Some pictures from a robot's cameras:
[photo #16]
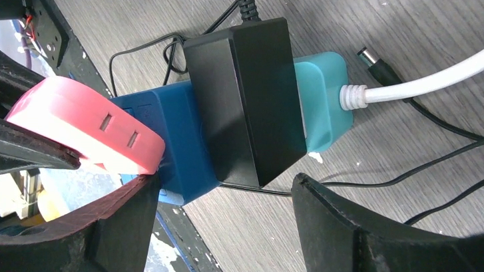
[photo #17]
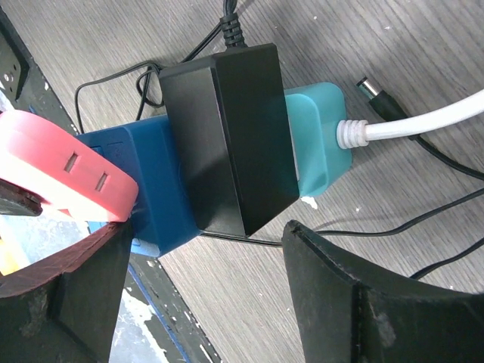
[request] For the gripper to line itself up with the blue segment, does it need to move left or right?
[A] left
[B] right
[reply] [B]
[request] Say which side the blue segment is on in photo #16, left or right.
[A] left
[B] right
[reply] [B]
